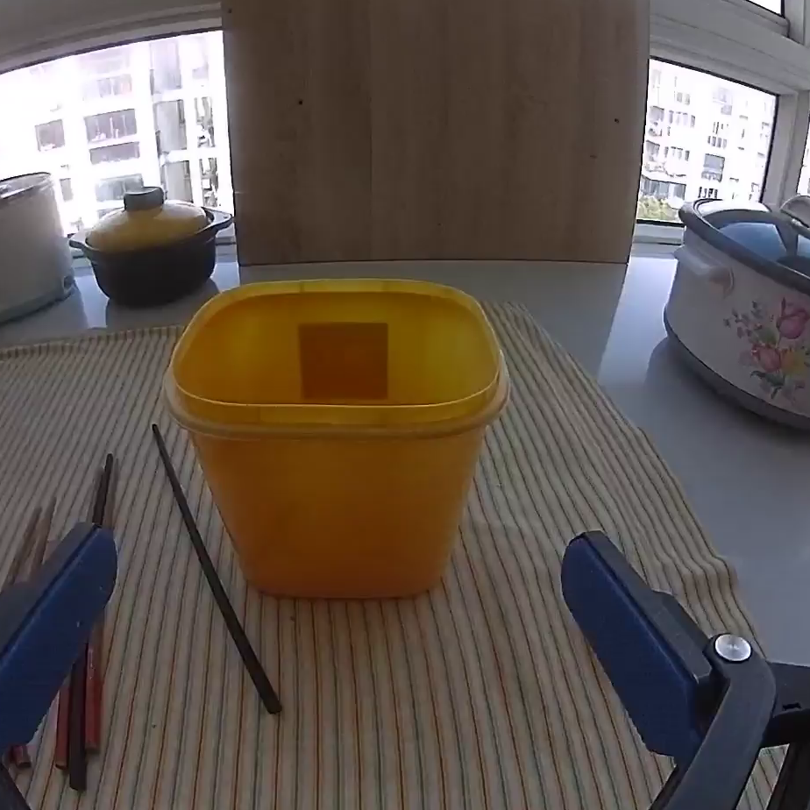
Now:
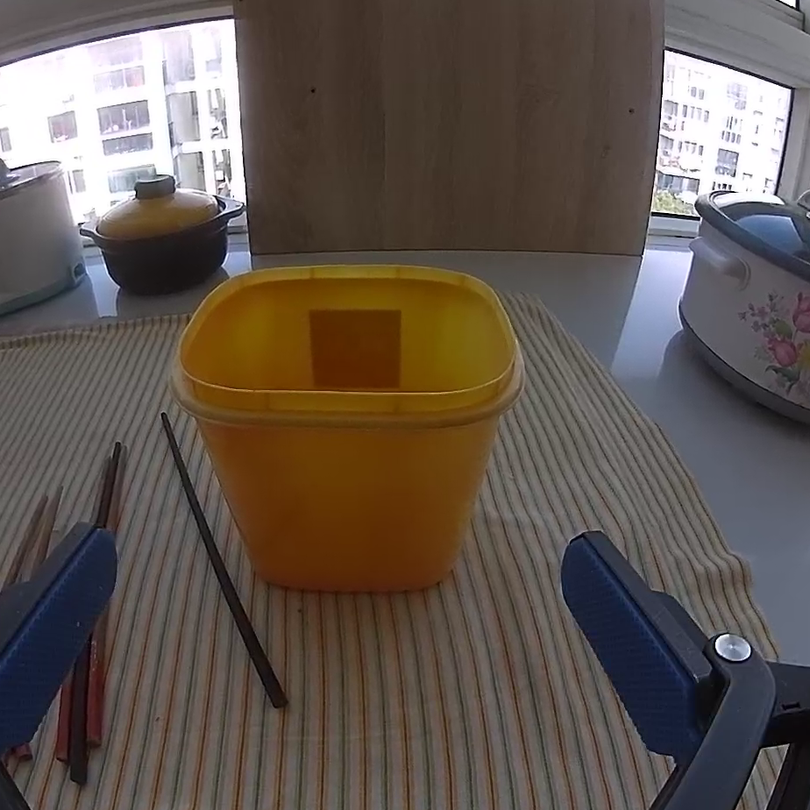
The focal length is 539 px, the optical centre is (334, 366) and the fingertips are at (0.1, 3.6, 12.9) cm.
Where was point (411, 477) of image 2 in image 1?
[399, 486]
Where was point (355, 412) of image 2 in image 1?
[344, 424]
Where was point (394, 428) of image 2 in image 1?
[383, 439]
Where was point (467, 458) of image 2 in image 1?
[454, 467]
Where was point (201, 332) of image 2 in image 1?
[192, 347]
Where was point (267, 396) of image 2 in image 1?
[258, 409]
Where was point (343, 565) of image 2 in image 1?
[334, 574]
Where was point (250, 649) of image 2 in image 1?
[244, 657]
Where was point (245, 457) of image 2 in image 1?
[236, 469]
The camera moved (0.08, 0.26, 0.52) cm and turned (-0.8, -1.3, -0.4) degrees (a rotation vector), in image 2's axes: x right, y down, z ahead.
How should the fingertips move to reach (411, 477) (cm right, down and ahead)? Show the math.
Match in image 1: (399, 486)
Lens distortion: small
With the camera's turn undone = (399, 486) rotated by (0.8, 1.3, 0.4) degrees = (410, 479)
Disparity in y = 479 − 477 = 2 px, too small to triangulate
Depth by eye ≈ 21.0 cm
Right of the camera = (x − centre x) × depth / focal length = (411 − 334) × 21.0 / 539 = 3.0 cm
Down from the camera = (y − centre y) × depth / focal length = (477 − 366) × 21.0 / 539 = 4.3 cm
Offset = (right, down, depth) − fingertips = (3.0, 4.3, 21.0) − (0.1, 3.6, 12.9) = (2.9, 0.7, 8.1) cm
If I closed now, would that point be between the fingertips? no
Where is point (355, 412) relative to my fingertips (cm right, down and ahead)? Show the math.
Match in image 1: (344, 424)
Lens distortion: small
With the camera's turn undone = (344, 424) rotated by (0.8, 1.3, 0.4) degrees = (356, 417)
Disparity in y = 417 − 412 = 5 px, too small to triangulate
Depth by eye ≈ 18.7 cm
Right of the camera = (x − centre x) × depth / focal length = (355 − 334) × 18.7 / 539 = 0.7 cm
Down from the camera = (y − centre y) × depth / focal length = (412 − 366) × 18.7 / 539 = 1.6 cm
Offset = (right, down, depth) − fingertips = (0.7, 1.6, 18.7) − (0.1, 3.6, 12.9) = (0.6, -2.0, 5.8) cm
If I closed now, would that point be between the fingertips? no
